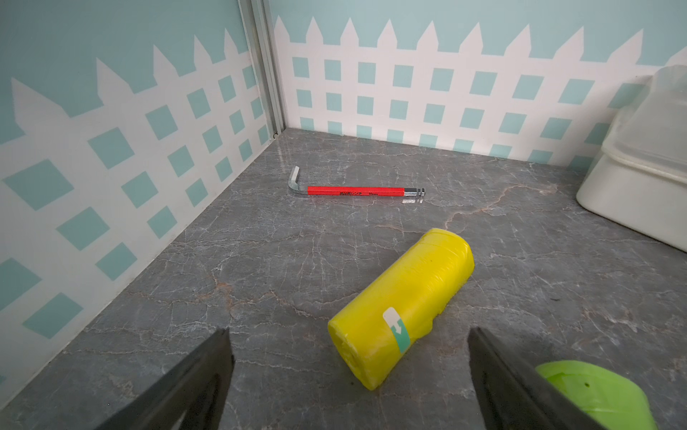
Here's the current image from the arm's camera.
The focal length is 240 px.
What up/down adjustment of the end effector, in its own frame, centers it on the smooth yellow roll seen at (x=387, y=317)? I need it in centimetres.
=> 4.5 cm down
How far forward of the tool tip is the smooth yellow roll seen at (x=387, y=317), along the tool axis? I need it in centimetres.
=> 5.1 cm
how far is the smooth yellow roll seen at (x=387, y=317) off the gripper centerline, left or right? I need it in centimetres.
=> 2.8 cm to the right
